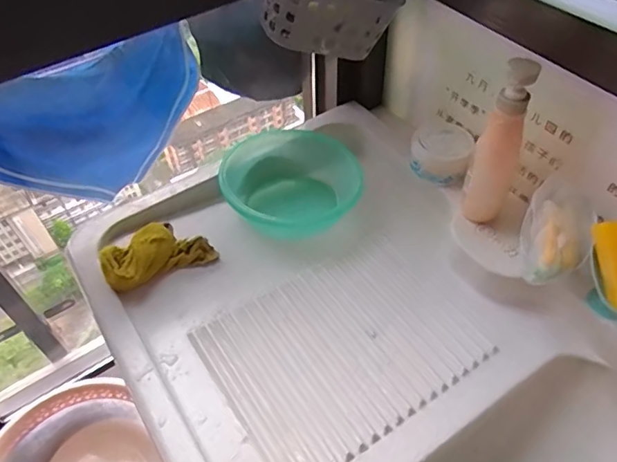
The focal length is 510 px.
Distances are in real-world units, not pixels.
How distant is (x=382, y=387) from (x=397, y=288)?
0.160 metres

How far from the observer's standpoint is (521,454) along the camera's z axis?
674 millimetres

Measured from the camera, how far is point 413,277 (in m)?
0.755

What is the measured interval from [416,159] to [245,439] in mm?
486

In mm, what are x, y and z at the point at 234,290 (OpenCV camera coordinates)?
(-105, 86, 727)

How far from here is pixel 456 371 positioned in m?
0.660

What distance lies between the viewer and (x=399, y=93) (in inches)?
36.68

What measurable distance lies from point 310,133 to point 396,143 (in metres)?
0.157

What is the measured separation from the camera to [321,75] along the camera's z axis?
968 millimetres

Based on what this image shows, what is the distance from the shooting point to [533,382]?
0.674 m

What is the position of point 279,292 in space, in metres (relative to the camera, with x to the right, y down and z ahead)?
(-0.041, 0.088, 0.723)

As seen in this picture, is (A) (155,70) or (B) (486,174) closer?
(B) (486,174)

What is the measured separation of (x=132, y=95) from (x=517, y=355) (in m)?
0.782

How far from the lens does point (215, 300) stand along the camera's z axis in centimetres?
71.7

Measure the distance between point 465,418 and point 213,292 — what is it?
37.2 cm

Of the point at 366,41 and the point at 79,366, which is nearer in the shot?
the point at 366,41

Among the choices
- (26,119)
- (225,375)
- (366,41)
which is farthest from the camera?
(26,119)

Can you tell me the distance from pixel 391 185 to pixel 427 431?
0.370 metres

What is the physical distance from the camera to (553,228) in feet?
2.139

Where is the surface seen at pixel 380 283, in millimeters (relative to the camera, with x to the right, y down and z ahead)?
(106, 77, 749)

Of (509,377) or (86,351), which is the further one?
(86,351)

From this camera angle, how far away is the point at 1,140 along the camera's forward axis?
85.9cm

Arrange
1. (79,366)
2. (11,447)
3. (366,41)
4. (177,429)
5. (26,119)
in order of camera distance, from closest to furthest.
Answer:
(177,429)
(366,41)
(26,119)
(11,447)
(79,366)
